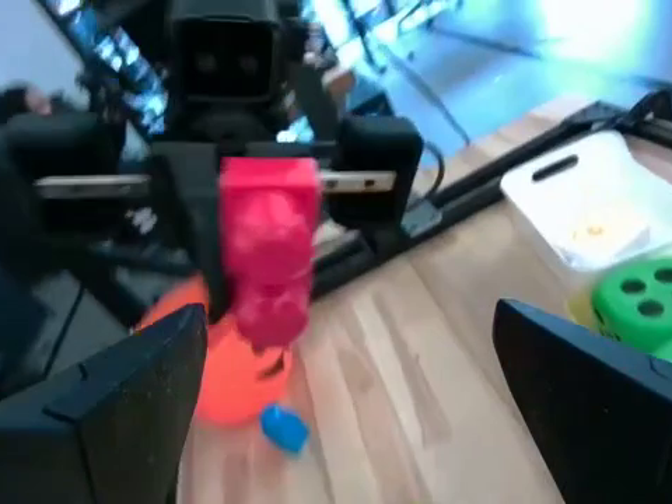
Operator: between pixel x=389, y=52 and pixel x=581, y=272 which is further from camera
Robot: Looks like pixel x=389, y=52.
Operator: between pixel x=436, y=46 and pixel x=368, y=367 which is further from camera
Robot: Looks like pixel x=436, y=46.
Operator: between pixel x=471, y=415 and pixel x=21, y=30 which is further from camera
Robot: Looks like pixel x=21, y=30.
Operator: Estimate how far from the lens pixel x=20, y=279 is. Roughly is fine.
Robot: Approximately 10 ft.
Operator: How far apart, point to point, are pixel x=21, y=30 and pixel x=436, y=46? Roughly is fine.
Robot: Approximately 10 ft.
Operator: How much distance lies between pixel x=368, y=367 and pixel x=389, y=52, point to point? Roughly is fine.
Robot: I get 14 ft.
